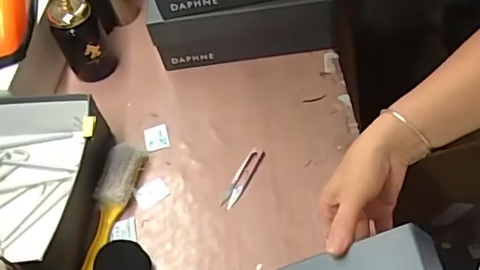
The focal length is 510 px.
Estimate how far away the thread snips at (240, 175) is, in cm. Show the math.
Edges: (258, 149), (225, 208)
Actual size ≈ 9.9 cm
Size in the image = √((258 − 225)² + (208 − 149)²) = 68 px
Distance from the camera = focal length × actual size / size in the image = 510 × 9.9 / 68 = 74.2 cm
